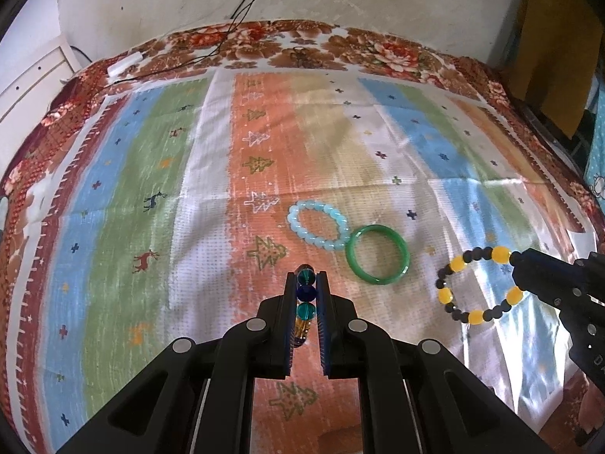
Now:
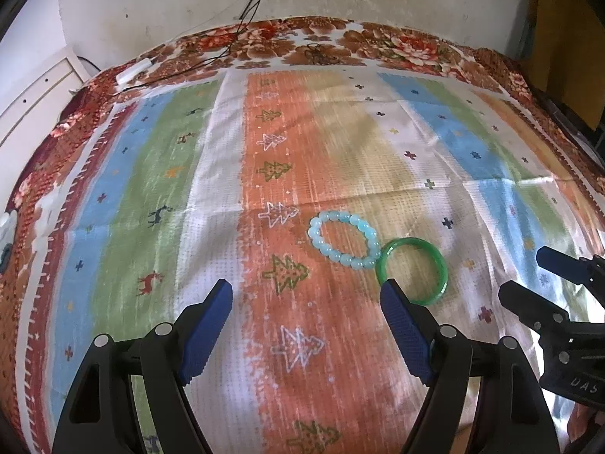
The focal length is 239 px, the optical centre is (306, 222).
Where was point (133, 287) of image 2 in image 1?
[130, 265]
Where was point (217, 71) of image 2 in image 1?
[206, 69]
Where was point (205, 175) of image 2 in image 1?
[196, 166]
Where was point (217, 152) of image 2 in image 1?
[207, 146]
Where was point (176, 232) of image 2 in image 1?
[171, 216]
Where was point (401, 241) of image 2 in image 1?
[368, 227]
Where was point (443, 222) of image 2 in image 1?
[408, 214]
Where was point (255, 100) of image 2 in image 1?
[241, 100]
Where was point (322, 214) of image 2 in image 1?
[299, 203]
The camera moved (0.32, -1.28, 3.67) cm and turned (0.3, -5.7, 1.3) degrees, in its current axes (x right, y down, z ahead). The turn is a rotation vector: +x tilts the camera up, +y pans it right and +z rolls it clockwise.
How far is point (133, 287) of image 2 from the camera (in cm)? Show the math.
In image 1: (130, 265)
Lens distortion: too large to triangulate
Estimated depth: about 19.0 cm
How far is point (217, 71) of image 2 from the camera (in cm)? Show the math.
In image 1: (206, 69)
Lens distortion: too large to triangulate
Estimated depth: about 49.6 cm
